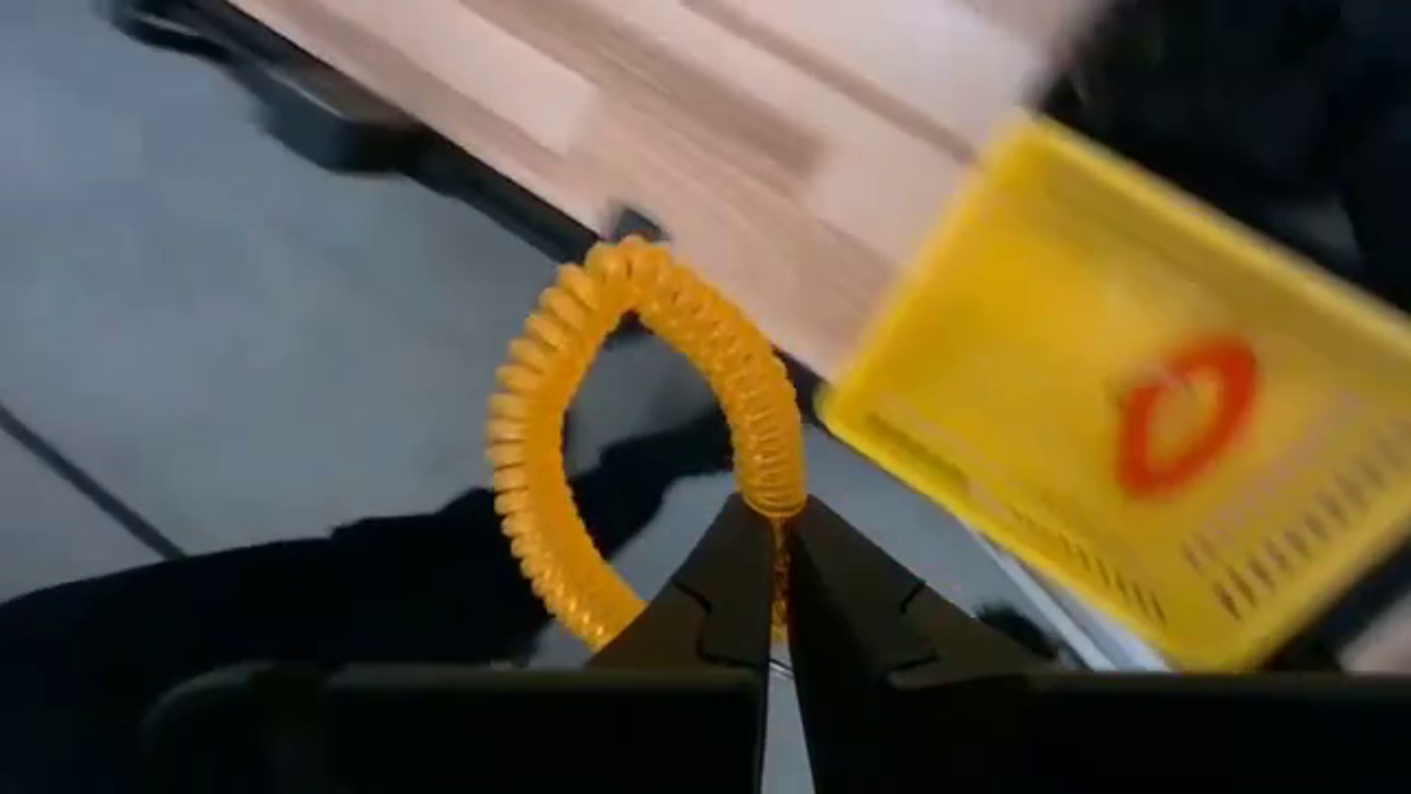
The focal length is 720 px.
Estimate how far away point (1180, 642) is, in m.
0.23
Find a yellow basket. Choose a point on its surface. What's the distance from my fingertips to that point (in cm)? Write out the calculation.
Where the fingertips would meet: pixel (774, 522), depth ≈ 10.9 cm
Yellow basket: pixel (1129, 387), depth ≈ 26.3 cm
Forward = object depth - fingertip depth = 26.3 - 10.9 = 15.4 cm
Right of the fingertips ≈ 14.6 cm
Down from the fingertips ≈ -2.3 cm
Straight-line distance = √(forward² + right² + down²) = √(15.4² + 14.6² + (-2.3)²) = 21.3 cm
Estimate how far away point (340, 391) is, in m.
1.48
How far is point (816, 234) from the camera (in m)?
0.29
